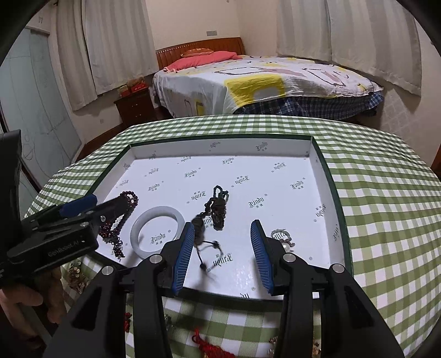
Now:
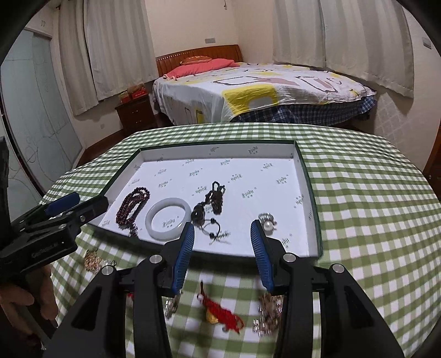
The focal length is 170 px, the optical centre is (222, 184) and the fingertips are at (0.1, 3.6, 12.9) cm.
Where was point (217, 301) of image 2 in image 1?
[217, 343]
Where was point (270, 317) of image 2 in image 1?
out of view
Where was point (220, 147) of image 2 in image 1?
[222, 142]
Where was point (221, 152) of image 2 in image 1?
[224, 148]
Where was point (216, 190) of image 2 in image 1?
[217, 198]
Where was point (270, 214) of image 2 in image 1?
[285, 232]
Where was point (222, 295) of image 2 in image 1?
[224, 336]
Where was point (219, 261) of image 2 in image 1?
[219, 298]
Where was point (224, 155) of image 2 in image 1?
[227, 152]
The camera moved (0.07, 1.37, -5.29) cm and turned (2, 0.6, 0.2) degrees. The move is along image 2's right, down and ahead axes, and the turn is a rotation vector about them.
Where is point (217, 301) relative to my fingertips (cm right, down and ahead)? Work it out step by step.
In image 1: (217, 343)
Lens distortion: too large to triangulate
Depth by eye ≈ 14.1 cm
Right of the camera ≈ -0.5 cm
Down from the camera ≈ 11.8 cm
Offset = (right, down, depth) - fingertips = (-0.5, 11.8, 14.1) - (0.1, 3.6, 12.9) = (-0.6, 8.2, 1.2) cm
If I closed now, would that point be between the fingertips? no
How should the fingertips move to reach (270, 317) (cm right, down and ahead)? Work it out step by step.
In image 1: out of view, so can't triangulate
Depth by eye ≈ 11.3 cm
Right of the camera ≈ 4.3 cm
Down from the camera ≈ 12.0 cm
Offset = (right, down, depth) - fingertips = (4.3, 12.0, 11.3) - (0.1, 3.6, 12.9) = (4.2, 8.4, -1.6) cm
If I closed now, would that point be between the fingertips? no
